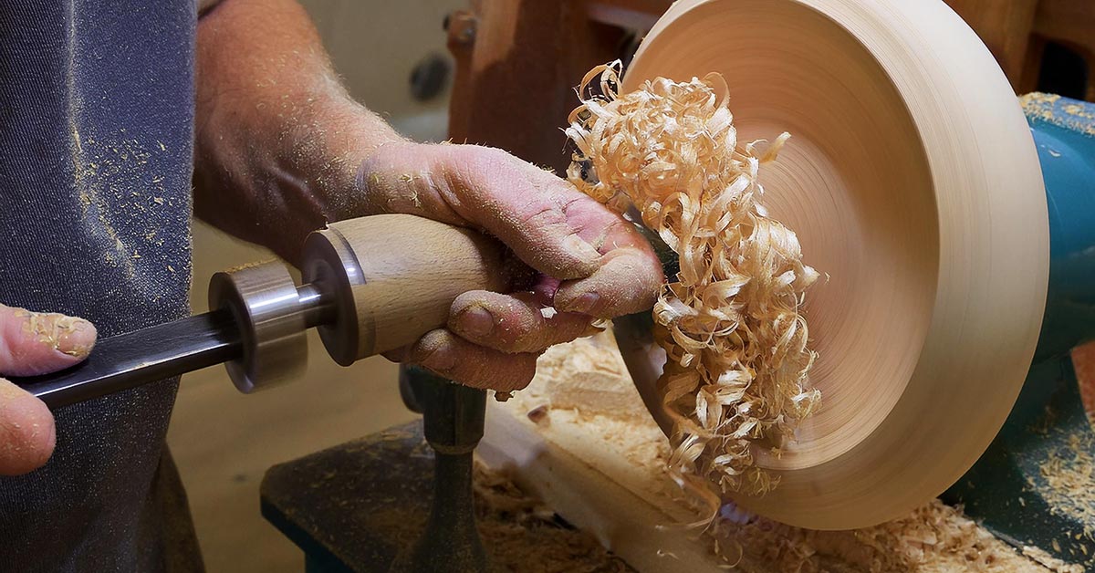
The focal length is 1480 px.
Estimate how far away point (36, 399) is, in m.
0.644
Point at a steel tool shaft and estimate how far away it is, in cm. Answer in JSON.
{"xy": [142, 359], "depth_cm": 66.4}
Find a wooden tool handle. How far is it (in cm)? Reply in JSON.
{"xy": [395, 278], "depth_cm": 70.3}
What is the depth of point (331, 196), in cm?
88.1
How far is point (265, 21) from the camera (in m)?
1.006
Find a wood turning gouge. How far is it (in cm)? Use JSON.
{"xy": [278, 316], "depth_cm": 67.9}
